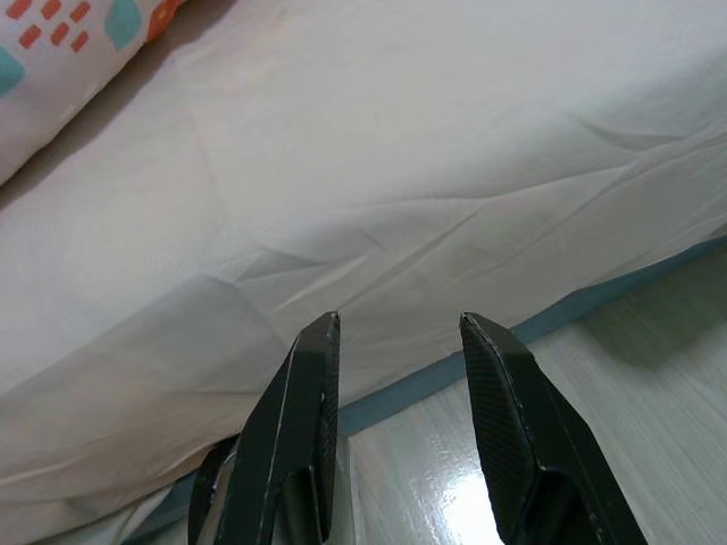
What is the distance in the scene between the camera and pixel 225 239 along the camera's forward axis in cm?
18.8

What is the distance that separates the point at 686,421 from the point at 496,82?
0.50m

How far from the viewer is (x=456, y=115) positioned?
204 mm

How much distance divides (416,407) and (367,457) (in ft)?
0.26

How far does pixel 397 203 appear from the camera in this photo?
0.634ft

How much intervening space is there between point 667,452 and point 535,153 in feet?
1.55

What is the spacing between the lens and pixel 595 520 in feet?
0.20

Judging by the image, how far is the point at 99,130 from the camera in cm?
22.0

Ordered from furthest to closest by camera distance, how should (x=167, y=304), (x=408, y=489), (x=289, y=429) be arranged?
(x=408, y=489)
(x=167, y=304)
(x=289, y=429)

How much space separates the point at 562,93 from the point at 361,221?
108 mm

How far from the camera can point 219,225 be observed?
19.1 cm

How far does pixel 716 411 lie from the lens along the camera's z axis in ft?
1.70

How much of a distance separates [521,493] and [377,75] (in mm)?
193

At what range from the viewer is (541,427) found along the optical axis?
0.07m

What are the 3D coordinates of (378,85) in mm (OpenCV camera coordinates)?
(7, -84, 213)

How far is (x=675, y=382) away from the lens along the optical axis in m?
0.54

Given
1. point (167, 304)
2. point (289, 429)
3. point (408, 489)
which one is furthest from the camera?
point (408, 489)

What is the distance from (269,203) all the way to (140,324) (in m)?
0.07

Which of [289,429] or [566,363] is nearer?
[289,429]

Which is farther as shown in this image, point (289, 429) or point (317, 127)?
point (317, 127)

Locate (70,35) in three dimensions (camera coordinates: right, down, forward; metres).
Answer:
(-0.119, -0.094, 0.186)

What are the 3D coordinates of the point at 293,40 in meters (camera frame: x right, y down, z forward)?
(-0.035, -0.115, 0.233)
